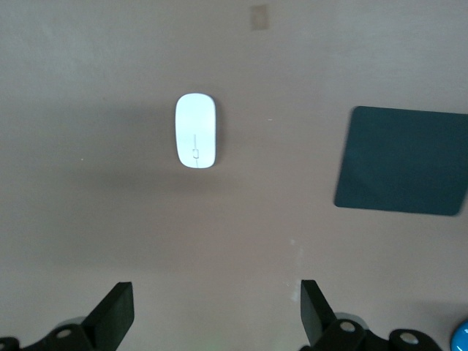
**Question:** If the end effector should aim straight at the white mouse at <195, 109>, what in-plane move is needed, in cm? Format: JSON Positive means right and up.
**Answer:** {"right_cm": -4.9, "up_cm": 14.1}

**Question:** Forward distance along the gripper's axis, fingertips to the white mouse at <195, 109>, in cm? Format: JSON
**Answer:** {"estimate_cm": 26.2}

